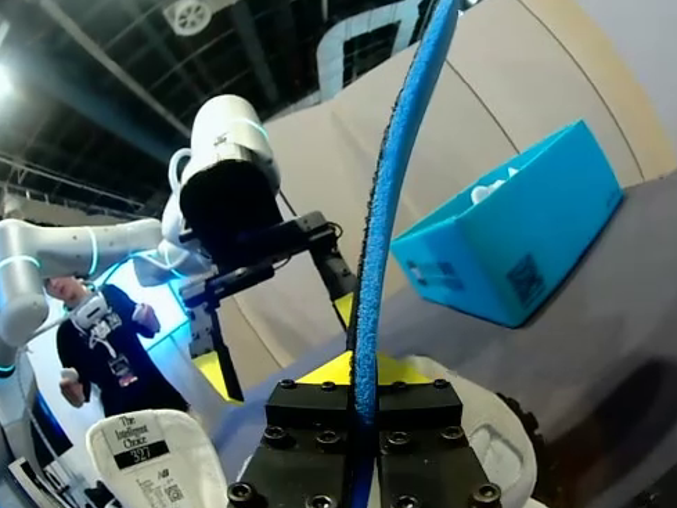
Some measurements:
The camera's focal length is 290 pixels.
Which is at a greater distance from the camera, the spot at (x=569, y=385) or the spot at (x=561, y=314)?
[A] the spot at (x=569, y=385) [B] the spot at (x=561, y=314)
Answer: B
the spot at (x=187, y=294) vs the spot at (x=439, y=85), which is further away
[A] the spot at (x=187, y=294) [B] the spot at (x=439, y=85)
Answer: B
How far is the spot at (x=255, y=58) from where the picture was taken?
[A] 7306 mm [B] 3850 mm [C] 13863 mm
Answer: B
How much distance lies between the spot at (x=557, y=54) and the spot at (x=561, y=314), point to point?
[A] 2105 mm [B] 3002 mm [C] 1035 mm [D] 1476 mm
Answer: A
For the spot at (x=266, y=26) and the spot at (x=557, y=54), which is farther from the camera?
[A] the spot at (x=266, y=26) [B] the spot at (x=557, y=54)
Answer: A
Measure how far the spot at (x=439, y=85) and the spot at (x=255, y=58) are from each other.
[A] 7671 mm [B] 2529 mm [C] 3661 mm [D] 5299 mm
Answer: C
